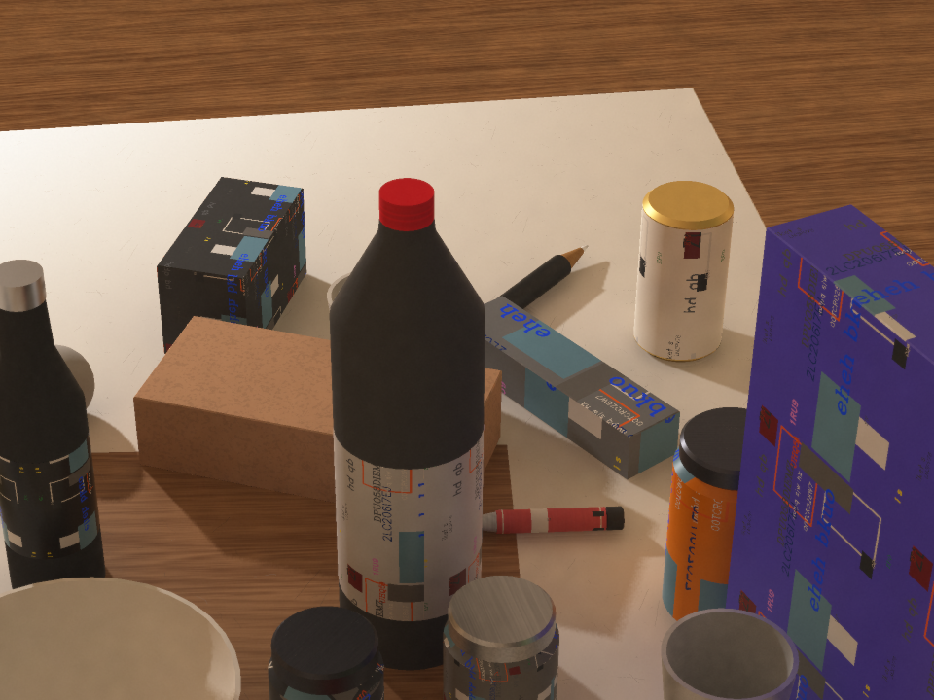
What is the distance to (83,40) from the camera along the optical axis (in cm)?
347.1

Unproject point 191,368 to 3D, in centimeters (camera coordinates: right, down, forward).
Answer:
(-19.0, 1.3, 140.8)

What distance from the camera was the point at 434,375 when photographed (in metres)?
1.127

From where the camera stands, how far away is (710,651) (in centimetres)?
115.3

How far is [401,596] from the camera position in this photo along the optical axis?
47.83 inches

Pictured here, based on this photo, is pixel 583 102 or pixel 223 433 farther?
pixel 583 102

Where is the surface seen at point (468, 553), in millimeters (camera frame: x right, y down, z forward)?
(1, 121, 1220)

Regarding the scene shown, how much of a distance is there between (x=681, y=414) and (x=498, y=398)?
14.3 centimetres

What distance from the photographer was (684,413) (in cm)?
147.0

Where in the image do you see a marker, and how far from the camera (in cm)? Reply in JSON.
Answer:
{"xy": [555, 520], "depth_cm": 134.8}

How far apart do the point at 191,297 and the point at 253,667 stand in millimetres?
341

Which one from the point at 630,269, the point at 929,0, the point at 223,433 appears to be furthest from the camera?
the point at 929,0

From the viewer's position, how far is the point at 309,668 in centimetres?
106.4

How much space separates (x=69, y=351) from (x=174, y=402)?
0.106 m

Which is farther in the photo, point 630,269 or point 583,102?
point 583,102

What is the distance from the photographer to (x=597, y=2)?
3614 millimetres

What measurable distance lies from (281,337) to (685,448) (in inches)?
13.72

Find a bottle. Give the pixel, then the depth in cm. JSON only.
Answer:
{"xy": [408, 430], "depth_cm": 114.5}

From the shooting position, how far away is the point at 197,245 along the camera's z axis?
1505 mm
